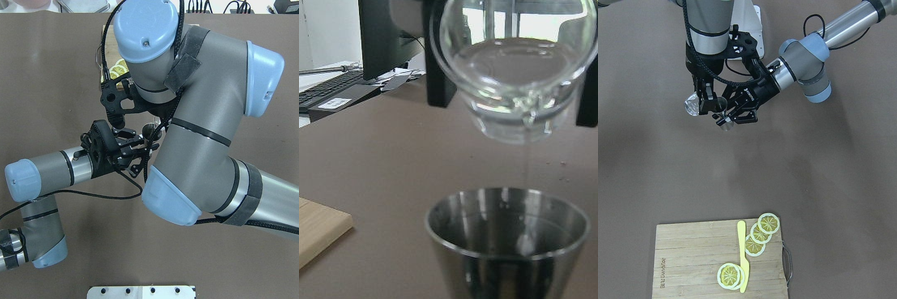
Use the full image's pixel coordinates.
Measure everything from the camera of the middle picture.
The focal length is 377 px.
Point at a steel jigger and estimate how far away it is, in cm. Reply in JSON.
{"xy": [508, 246], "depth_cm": 12.4}
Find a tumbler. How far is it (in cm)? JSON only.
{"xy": [517, 50], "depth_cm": 11.8}
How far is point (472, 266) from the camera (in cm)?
9.3
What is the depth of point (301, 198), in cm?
46.0
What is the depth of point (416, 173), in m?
0.55
